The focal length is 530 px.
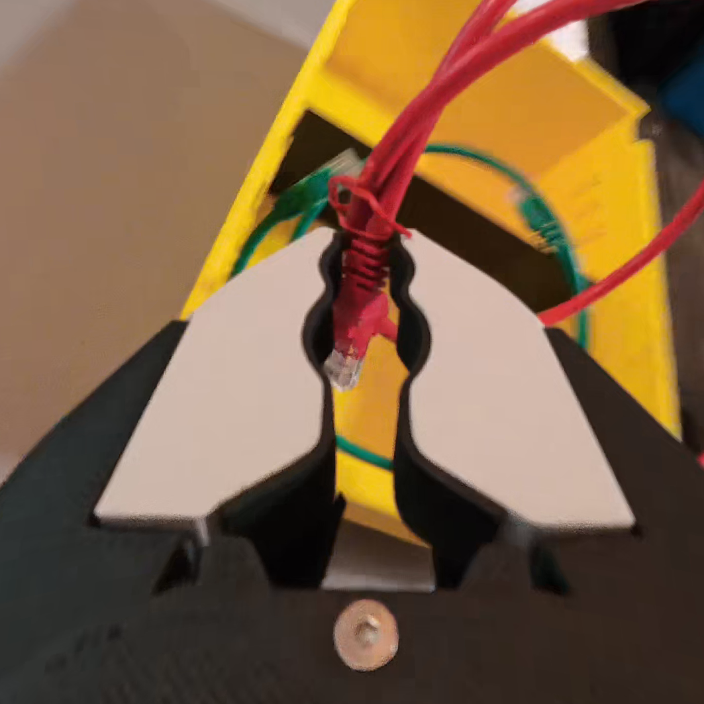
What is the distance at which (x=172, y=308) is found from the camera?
0.840ft

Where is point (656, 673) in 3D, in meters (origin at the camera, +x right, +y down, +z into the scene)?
(0.028, 0.028, 0.053)

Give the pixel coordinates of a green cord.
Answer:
(545, 222)

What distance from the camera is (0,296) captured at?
22.4 cm

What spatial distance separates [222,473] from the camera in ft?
0.241

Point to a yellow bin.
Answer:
[493, 82]

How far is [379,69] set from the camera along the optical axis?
0.346m

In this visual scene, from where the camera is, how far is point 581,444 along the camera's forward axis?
0.252ft

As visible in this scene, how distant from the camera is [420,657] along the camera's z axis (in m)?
0.054

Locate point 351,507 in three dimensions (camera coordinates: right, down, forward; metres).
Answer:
(0.001, 0.059, 0.227)

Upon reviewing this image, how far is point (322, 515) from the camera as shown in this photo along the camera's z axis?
8.4 centimetres

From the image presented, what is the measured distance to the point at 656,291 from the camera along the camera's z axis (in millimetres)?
272
